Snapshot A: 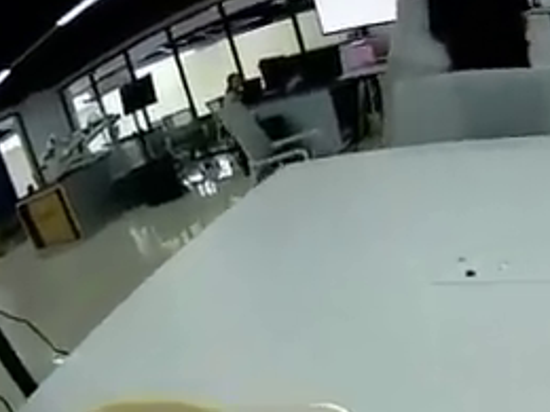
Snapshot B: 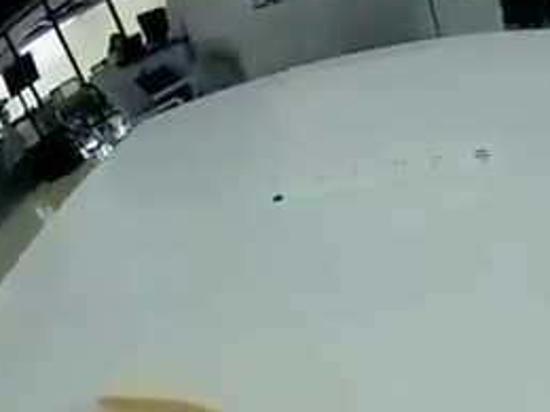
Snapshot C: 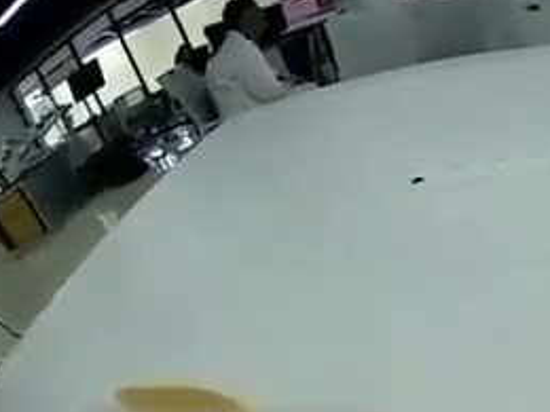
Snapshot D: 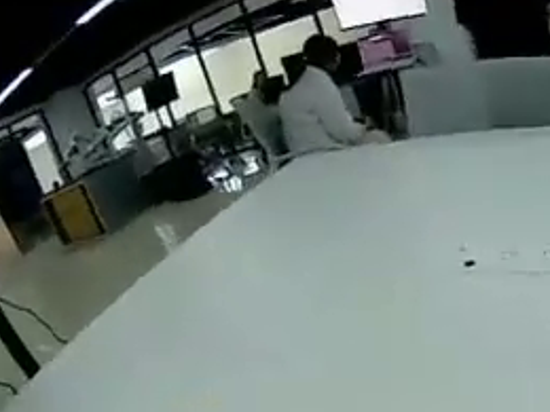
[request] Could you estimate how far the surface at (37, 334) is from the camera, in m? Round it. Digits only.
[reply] 2.4
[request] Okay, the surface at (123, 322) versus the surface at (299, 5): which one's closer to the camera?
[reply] surface at (123, 322)
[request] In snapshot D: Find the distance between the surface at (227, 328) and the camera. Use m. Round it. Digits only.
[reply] 0.4
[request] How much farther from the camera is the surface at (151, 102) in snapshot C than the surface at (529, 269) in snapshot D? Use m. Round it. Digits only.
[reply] 4.3
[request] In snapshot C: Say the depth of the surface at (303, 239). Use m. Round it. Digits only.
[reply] 0.4
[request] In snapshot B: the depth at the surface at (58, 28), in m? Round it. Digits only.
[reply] 4.5
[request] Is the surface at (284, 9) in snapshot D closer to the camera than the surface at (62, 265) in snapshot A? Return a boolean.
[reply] false
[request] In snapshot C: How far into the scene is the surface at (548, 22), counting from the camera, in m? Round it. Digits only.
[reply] 2.0
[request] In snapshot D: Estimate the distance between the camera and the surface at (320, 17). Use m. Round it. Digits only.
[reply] 4.6
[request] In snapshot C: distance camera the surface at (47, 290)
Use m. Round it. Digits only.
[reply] 2.6
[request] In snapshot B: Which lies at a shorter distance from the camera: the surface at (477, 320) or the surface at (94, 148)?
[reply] surface at (477, 320)
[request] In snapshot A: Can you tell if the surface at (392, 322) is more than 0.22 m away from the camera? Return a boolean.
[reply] true
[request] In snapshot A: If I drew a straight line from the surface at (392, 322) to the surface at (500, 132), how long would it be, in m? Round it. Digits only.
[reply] 0.7
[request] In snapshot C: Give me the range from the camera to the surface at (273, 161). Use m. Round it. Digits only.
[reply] 0.6
